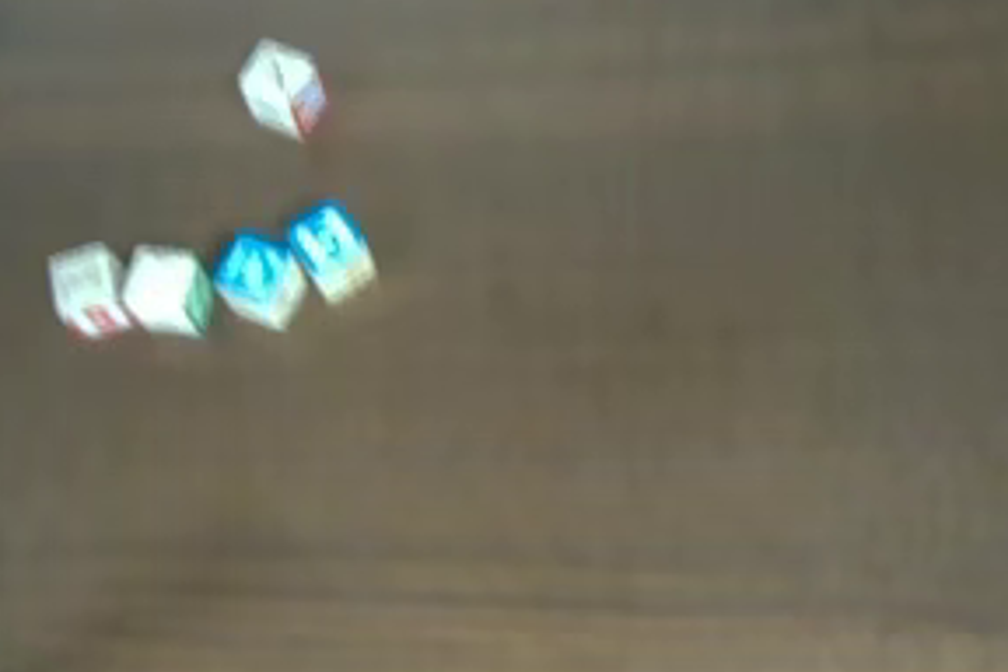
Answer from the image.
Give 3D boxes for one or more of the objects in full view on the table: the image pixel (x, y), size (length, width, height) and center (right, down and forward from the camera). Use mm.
blue white cube: [260, 278], [37, 36, 31], [-121, -24, 584] mm
white cube: [162, 288], [38, 36, 31], [-167, -21, 586] mm
white cube: [85, 278], [38, 34, 31], [-207, -21, 590] mm
blue white cube: [330, 246], [36, 34, 32], [-87, -42, 589] mm
white cube: [285, 92], [40, 36, 32], [-120, -132, 633] mm

